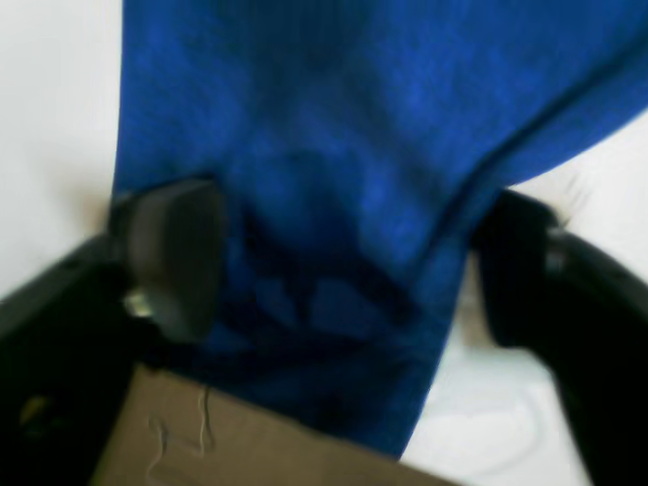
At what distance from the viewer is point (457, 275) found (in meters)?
0.091

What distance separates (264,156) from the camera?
0.288 ft

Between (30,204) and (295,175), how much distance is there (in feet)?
0.302

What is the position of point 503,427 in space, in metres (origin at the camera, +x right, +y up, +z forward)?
(0.070, -0.071, 0.139)

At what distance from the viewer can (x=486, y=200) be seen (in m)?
0.083

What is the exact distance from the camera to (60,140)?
0.365ft

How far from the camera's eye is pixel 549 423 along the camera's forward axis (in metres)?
0.135

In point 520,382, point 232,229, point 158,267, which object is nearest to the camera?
point 158,267

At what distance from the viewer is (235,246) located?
9.6 centimetres

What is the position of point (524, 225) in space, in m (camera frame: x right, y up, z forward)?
(0.041, 0.004, 0.073)

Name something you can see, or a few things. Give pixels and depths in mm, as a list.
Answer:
- blue cloth (343, 134): 83 mm

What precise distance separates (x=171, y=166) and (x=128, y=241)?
2.8 cm

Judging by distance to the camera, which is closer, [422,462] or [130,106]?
[130,106]

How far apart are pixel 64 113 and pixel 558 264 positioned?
0.427ft

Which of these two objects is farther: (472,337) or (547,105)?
(472,337)

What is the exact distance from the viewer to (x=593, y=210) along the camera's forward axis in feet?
0.328

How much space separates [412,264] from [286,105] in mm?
47

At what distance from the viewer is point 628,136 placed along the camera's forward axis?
92 mm
